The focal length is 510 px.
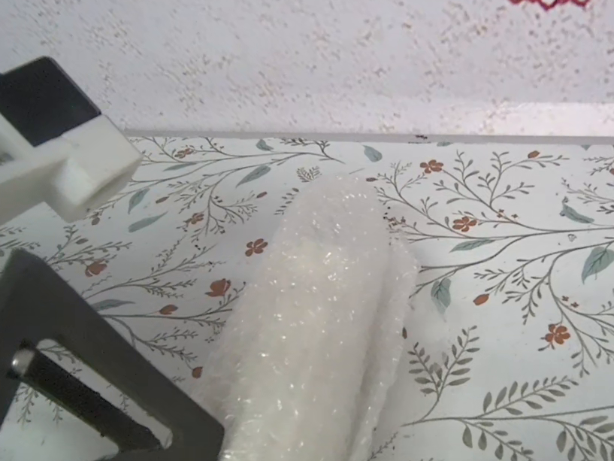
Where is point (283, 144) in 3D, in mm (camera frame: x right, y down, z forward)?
(-15, -71, 483)

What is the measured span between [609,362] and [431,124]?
29.1 cm

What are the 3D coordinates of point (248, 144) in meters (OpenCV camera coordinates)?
(-0.047, -0.072, 0.499)

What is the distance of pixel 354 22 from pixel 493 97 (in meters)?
0.135

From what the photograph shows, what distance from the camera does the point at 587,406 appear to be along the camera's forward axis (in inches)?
8.23

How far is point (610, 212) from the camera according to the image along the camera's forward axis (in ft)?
0.990

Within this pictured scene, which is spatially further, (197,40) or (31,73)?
(197,40)

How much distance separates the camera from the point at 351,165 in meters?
0.427

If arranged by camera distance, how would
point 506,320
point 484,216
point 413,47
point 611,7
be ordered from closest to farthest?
point 506,320, point 484,216, point 611,7, point 413,47

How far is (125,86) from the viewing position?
0.605 m

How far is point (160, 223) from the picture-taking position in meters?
0.430

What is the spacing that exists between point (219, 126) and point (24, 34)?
0.214m

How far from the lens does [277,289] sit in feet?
0.784

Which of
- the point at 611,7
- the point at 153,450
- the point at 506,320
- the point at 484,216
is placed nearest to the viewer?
the point at 153,450

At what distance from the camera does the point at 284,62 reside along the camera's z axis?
1.667 ft

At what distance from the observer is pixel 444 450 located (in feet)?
0.709

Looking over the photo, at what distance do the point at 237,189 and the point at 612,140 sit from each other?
1.010 feet

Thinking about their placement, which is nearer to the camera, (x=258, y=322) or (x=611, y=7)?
(x=258, y=322)

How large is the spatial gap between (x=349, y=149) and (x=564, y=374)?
271 mm

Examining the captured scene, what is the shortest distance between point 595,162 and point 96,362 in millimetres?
343

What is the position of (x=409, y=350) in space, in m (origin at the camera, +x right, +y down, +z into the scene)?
(0.057, 0.061, 0.265)

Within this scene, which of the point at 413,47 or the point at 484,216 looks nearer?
the point at 484,216

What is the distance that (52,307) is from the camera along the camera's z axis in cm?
15.0
